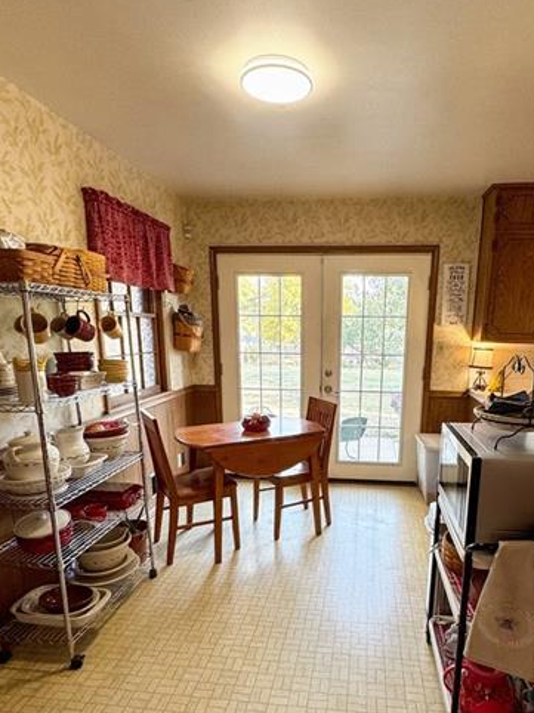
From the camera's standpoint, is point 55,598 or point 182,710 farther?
point 55,598

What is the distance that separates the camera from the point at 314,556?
8.85 ft

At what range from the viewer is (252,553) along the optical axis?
2.77 meters

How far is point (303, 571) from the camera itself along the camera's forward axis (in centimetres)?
253

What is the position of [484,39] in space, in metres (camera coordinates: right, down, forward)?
(0.82, -1.13, 1.79)

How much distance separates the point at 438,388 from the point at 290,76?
8.87 ft

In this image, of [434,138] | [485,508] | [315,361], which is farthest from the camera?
[315,361]

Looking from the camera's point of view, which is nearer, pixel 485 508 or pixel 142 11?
pixel 485 508

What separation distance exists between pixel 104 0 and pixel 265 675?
2.54 metres

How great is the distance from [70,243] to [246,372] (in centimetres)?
190

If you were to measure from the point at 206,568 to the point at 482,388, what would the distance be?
2675mm

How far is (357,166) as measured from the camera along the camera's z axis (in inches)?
127

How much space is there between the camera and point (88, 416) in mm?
2803

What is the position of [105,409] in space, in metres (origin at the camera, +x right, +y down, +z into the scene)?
(-1.00, 0.38, 2.99)

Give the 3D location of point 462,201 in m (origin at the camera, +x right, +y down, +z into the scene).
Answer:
(1.62, -1.21, 3.76)

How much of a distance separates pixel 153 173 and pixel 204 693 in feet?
11.0

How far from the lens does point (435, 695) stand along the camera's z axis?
1.54 metres

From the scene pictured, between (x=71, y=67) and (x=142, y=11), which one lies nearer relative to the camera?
(x=142, y=11)

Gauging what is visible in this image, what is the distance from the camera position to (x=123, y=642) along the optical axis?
1996mm

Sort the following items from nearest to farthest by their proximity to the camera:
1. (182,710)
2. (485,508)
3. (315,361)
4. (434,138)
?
(485,508) < (182,710) < (434,138) < (315,361)

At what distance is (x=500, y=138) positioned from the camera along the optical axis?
8.63 feet

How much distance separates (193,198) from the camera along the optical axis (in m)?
4.26

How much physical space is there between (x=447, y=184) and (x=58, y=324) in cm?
284
